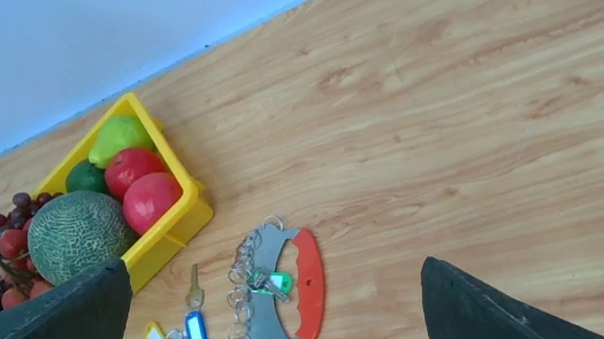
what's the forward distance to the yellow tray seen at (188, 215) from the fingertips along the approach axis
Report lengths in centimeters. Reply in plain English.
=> About 26.5cm along the axis.
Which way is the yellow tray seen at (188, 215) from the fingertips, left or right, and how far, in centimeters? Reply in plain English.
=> From here, 9.3cm to the left.
